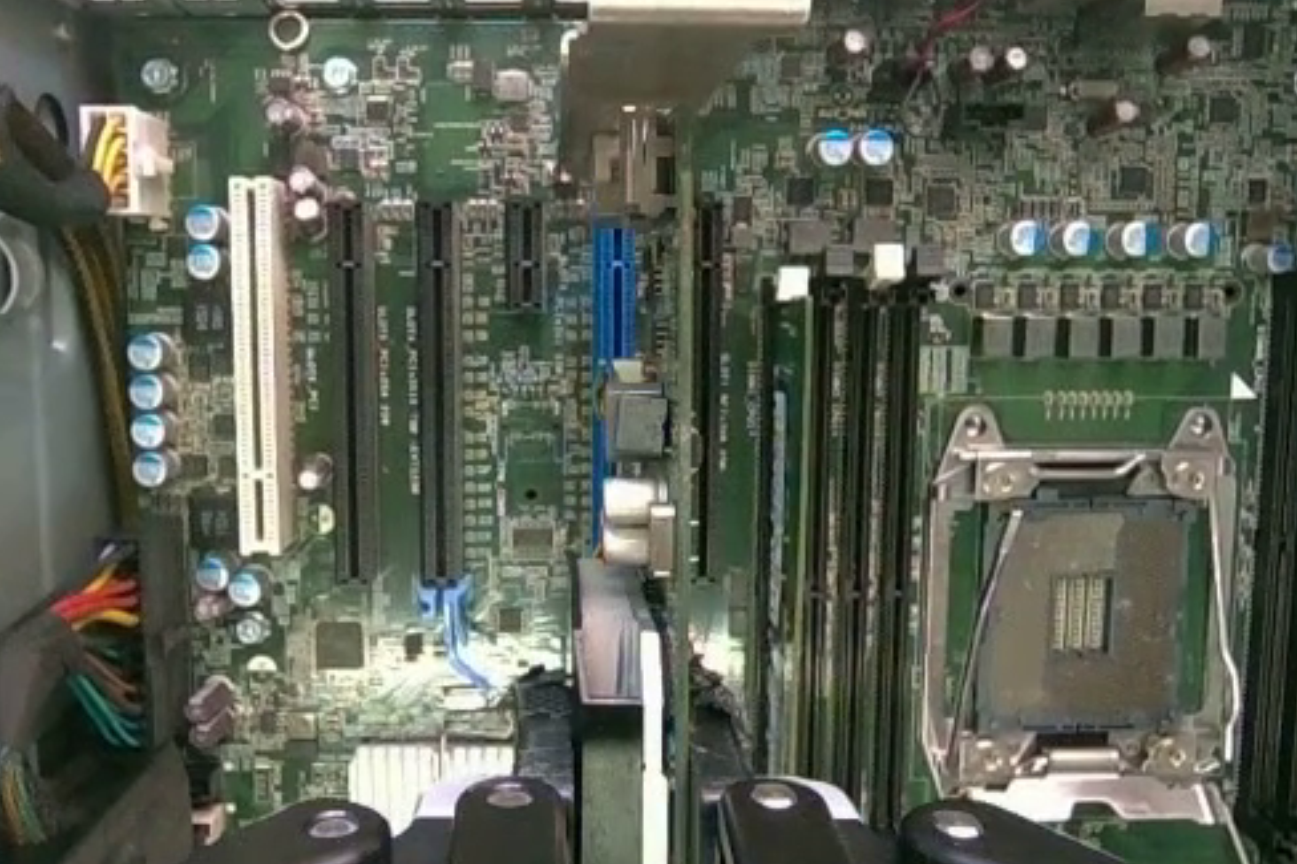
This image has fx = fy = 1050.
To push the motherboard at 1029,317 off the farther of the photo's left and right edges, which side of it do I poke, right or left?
Right
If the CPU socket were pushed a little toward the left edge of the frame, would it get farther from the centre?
No
